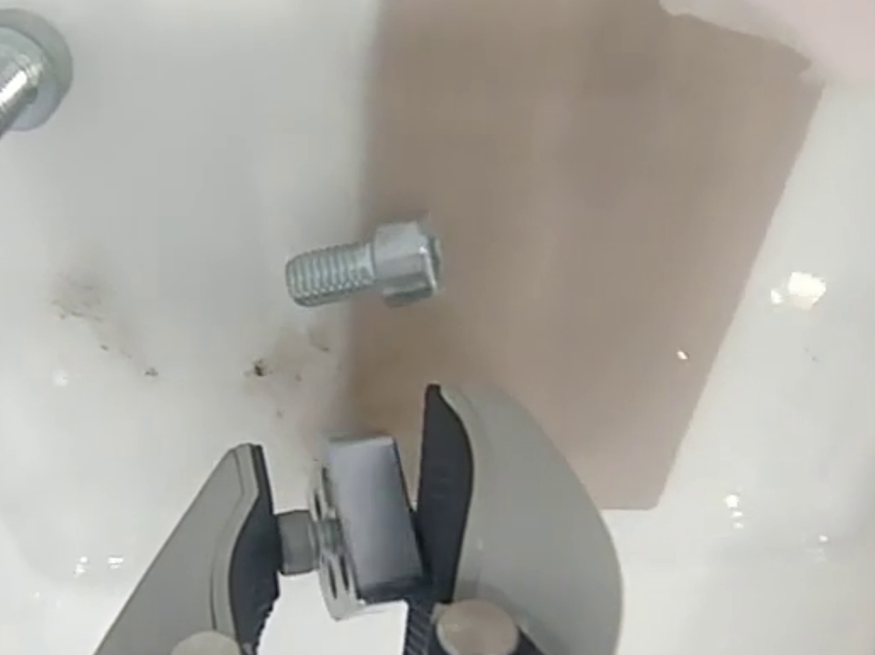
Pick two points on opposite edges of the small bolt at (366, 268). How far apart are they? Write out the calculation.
Actual size: about 2.2 cm
Endpoints: (288, 281), (441, 256)
Size in pixels = sqrt((441 - 288)^2 + (281 - 256)^2) = 155 px
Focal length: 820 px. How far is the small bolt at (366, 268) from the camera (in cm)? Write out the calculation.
Distance from the camera = focal length * actual size / size in pixels = 820 * 2.2 / 155 = 11.6 cm
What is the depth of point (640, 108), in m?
0.111
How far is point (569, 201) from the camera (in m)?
0.119
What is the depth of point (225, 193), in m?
0.114
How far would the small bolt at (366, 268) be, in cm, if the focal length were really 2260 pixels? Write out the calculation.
Distance from the camera = focal length * actual size / size in pixels = 2260 * 2.2 / 155 = 32.1 cm
